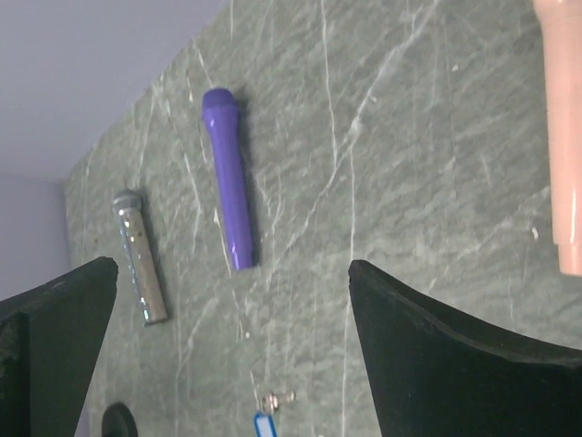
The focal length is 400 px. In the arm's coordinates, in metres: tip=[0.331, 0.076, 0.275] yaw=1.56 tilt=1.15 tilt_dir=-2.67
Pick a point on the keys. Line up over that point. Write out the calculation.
Keys: pixel (272, 401)
Spot straight below the gripper: (470, 254)
Offset right in the image ≈ -0.220 m
Offset up in the image ≈ -0.178 m
Image right, in the arm's axes = (cos(yaw), sin(yaw)) = (cos(1.56), sin(1.56)) = (0.011, 1.000)
Image up, in the arm's axes = (-sin(yaw), cos(yaw)) = (-1.000, 0.011)
Move = offset right * image right + offset up * image up = -0.220 * (0.011, 1.000) + (-0.178) * (-1.000, 0.011) = (0.176, -0.222) m
Goal = tip + move = (0.331, 0.076) + (0.176, -0.222) = (0.507, -0.146) m
Length of the move = sqrt(0.176^2 + (-0.222)^2) = 0.283 m
Already lined up (within 0.02 m)? 0.283 >= 0.02, so no
